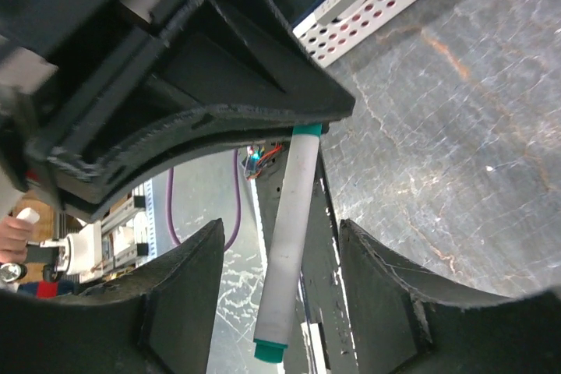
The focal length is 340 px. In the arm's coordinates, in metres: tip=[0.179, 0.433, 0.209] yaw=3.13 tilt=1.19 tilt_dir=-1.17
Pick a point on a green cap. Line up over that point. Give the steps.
Green cap: pixel (269, 351)
Going straight down, the gripper lands at: (445, 228)
Error right in the picture: about 0.014 m (measured parallel to the ground, though from here the point appears left of the landing spot)
Error up in the picture: about -0.045 m
Picture right, in the arm's axes = (cos(yaw), sin(yaw)) = (cos(3.13), sin(3.13)) = (-1.000, 0.012)
Picture up, in the arm's axes = (-sin(yaw), cos(yaw)) = (-0.012, -1.000)
Move = error right * picture right + error up * picture up = 0.014 * (-1.000, 0.012) + (-0.045) * (-0.012, -1.000) = (-0.013, 0.045) m
Goal = tip + move = (0.179, 0.433) + (-0.013, 0.045) = (0.166, 0.478) m
Distance to move = sqrt((-0.013)^2 + 0.045^2) = 0.047 m
Lined up to begin with (within 0.02 m)? 0.047 >= 0.02, so no
